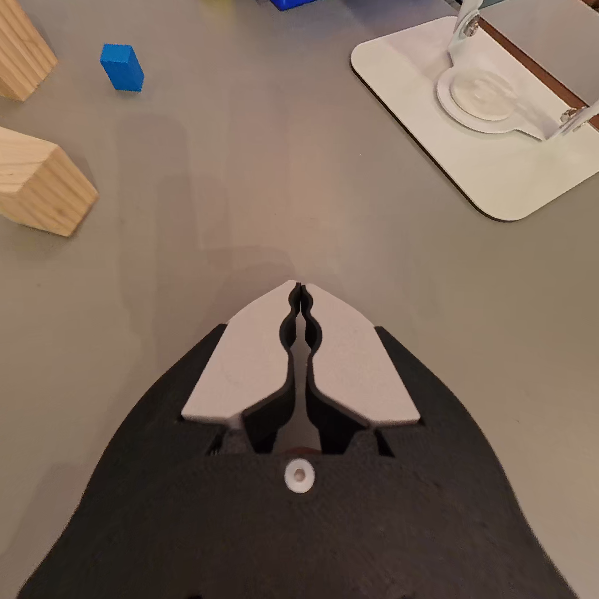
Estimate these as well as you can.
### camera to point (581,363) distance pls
~17.2 centimeters

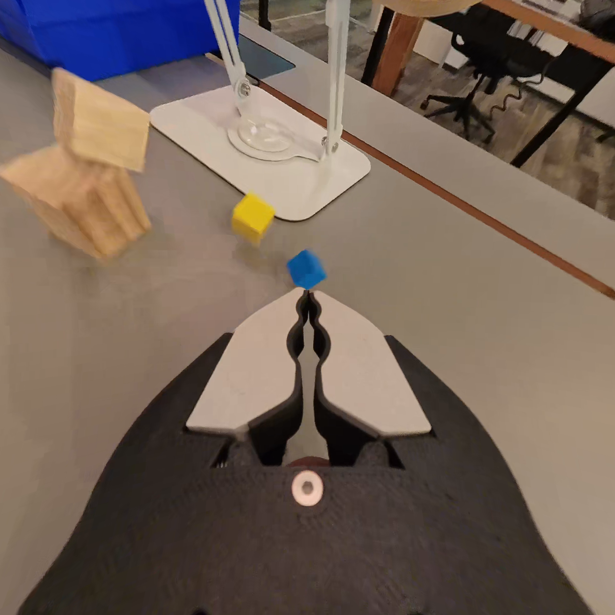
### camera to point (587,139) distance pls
~271.6 centimeters

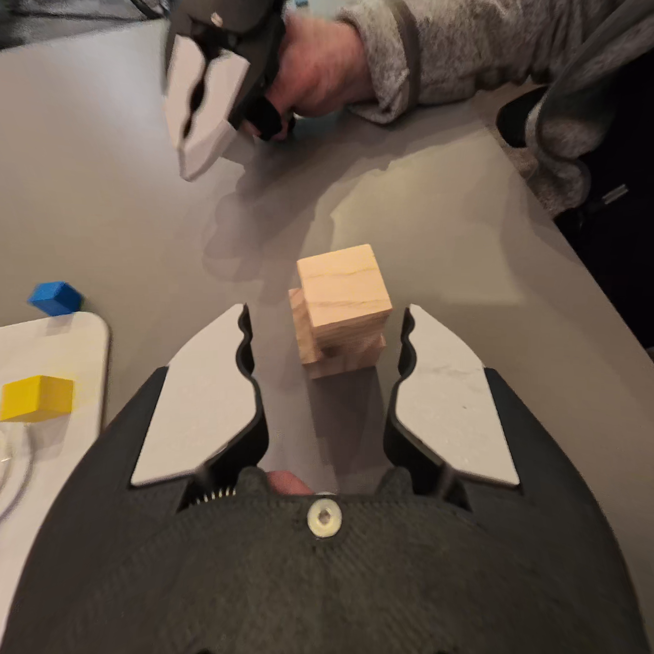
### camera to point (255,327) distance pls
~22.5 centimeters

